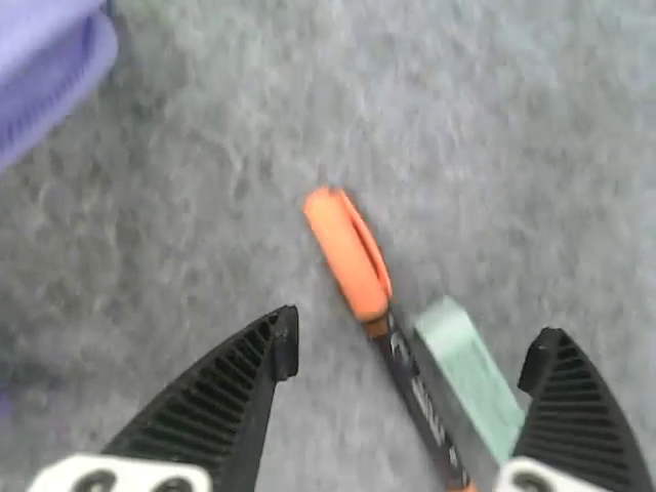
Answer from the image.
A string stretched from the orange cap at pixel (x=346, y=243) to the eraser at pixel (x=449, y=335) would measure 1.8 inches.
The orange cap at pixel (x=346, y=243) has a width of 0.7 inches.
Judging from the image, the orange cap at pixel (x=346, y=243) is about 1.8 inches long.
